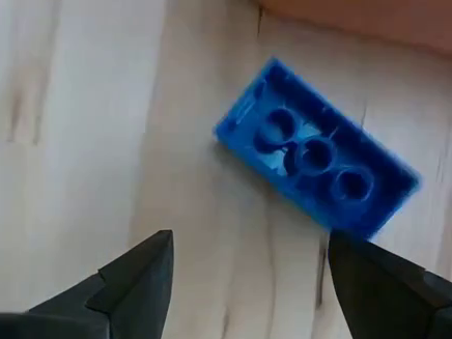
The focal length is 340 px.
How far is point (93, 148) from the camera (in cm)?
13.8
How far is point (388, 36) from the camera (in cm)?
13.7
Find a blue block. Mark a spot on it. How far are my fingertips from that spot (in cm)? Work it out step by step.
Where the fingertips would meet: pixel (248, 246), depth ≈ 10.9 cm
Blue block: pixel (326, 164), depth ≈ 11.6 cm
Forward = object depth - fingertip depth = 11.6 - 10.9 = 0.7 cm
Right of the fingertips ≈ 2.8 cm
Down from the fingertips ≈ -2.7 cm
Distance = sqrt(forward^2 + right^2 + down^2) = sqrt(0.7^2 + 2.8^2 + (-2.7)^2) = 4.0 cm
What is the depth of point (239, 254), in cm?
13.7
